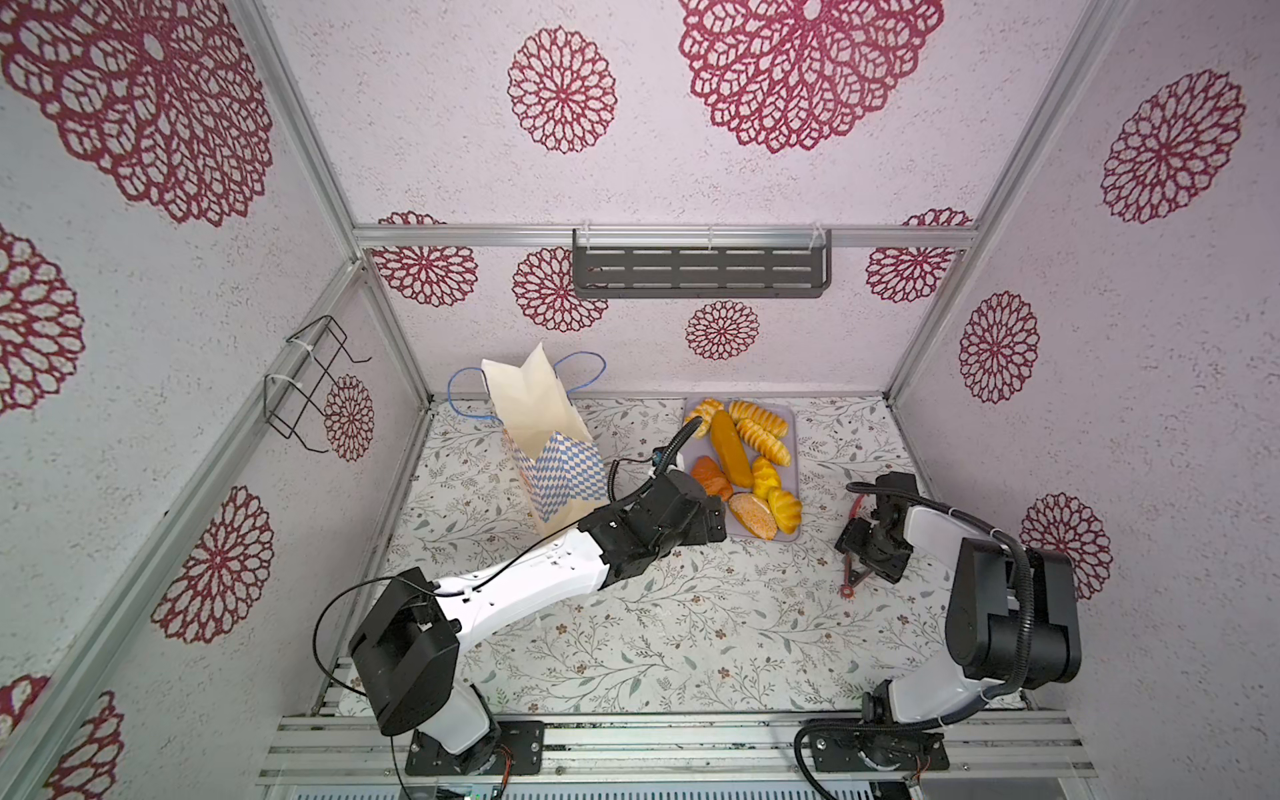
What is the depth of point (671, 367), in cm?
122.8
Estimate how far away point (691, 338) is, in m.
1.170
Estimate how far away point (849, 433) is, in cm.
116.9
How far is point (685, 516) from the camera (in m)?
0.618
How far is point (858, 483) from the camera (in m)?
0.882
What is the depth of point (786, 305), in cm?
109.9
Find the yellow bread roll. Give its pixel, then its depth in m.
(787, 511), 0.966 m
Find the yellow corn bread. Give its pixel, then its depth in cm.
(765, 479), 103.5 cm
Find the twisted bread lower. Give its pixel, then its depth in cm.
(772, 447), 106.4 cm
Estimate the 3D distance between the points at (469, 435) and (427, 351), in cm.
22.2
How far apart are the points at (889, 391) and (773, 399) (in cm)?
30.5
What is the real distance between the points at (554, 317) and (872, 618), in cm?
88.0
